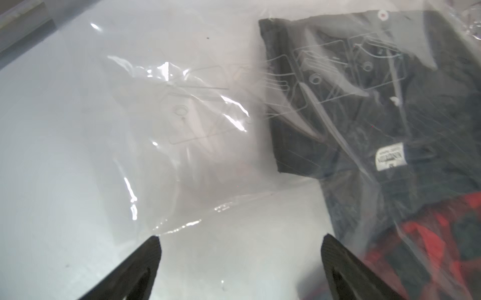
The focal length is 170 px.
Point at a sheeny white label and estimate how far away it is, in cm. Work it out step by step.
Position in the image: (389, 154)
Edge pixels: (375, 160), (404, 153)
Apparent size = √((404 − 375)² + (160 − 153)²) = 30 px
Real size ≈ 3.0 cm
Depth = focal length × real size ÷ apparent size = 170 × 3.0 ÷ 30 = 17.0 cm
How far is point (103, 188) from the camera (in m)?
0.12
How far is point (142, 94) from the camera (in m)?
0.13
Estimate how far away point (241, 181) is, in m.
0.14
